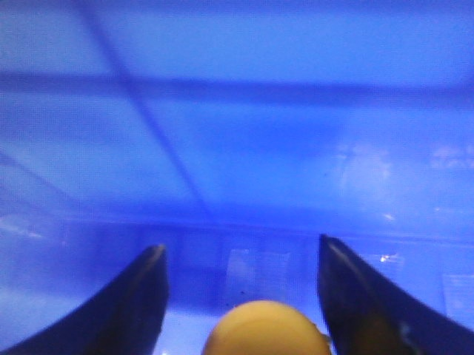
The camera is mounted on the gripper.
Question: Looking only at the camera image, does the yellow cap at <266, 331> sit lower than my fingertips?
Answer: Yes.

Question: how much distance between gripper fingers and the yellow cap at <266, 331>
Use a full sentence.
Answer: The gap between the jaw tips and the yellow cap at <266, 331> is about 2.0 centimetres.

